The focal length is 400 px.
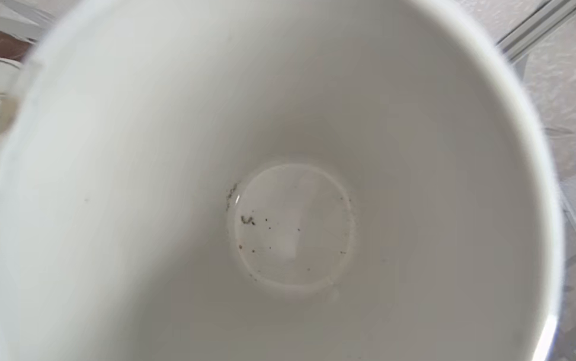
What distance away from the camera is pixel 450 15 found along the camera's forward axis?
5.2 centimetres

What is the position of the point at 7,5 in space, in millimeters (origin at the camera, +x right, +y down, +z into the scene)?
(-306, -175, 444)

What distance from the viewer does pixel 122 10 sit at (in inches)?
2.12

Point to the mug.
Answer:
[252,287]

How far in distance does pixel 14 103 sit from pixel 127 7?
0.062 ft

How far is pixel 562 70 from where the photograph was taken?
2.428ft

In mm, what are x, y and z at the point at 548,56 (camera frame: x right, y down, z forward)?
(448, -194, 757)

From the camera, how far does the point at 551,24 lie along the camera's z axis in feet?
2.449

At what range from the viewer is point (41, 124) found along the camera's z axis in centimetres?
5.5

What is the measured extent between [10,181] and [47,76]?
0.047ft

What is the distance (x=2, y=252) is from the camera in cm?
5.2

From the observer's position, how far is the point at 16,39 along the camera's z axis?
1.400 ft

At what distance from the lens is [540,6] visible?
29.76 inches
